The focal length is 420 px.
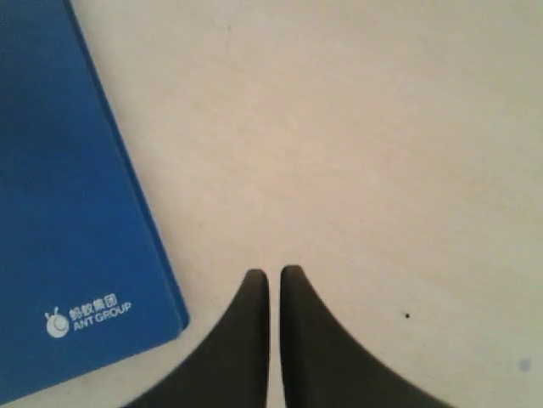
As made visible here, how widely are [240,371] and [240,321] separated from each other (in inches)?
0.71

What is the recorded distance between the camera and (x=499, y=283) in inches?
6.43

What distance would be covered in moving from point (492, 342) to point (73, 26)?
0.719ft

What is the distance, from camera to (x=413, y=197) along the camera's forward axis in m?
0.169

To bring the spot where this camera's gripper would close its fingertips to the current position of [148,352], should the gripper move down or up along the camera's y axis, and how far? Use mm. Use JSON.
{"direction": "down", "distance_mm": 37}

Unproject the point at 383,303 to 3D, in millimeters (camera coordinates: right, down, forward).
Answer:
(45, 47, 169)

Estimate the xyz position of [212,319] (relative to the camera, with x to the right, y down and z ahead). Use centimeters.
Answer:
(-2.5, 5.6, 17.8)

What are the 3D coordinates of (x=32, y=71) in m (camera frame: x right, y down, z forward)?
(-0.106, -0.051, 0.188)

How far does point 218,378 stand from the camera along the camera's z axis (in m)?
0.067

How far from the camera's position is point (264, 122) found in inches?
7.06

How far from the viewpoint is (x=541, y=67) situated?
16.6 cm

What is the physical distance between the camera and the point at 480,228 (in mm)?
165

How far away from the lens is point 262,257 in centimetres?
17.6

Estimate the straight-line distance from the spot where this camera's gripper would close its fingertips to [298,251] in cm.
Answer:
5.5

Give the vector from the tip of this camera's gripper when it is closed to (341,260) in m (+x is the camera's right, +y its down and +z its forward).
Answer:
(0.028, -0.003, 0.052)

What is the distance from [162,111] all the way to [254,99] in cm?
4.1

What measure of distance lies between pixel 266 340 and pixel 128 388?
0.405ft

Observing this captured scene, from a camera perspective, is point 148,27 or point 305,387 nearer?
point 305,387

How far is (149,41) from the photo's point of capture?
0.618 feet

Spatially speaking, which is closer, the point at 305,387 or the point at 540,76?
the point at 305,387

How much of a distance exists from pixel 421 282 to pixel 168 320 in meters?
0.104

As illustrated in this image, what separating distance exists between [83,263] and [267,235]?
79 mm

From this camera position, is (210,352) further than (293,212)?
No

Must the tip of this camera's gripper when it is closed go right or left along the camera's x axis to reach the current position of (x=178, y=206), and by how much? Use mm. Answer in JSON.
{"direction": "left", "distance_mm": 42}

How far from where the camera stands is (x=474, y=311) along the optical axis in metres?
0.164
